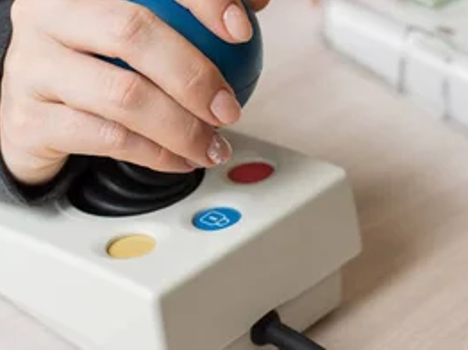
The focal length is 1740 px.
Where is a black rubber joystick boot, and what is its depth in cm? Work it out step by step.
Pixel: (129, 188)
Endpoints: (68, 193), (200, 183)
Span in pixels = √((200 − 68)² + (193 − 183)²) = 132 px
Actual span ≈ 5.3 cm
Depth = focal length × actual span ÷ span in pixels = 1740 × 5.3 ÷ 132 = 69.9 cm
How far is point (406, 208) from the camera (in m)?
0.770
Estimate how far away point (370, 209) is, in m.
0.770
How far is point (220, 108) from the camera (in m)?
0.653
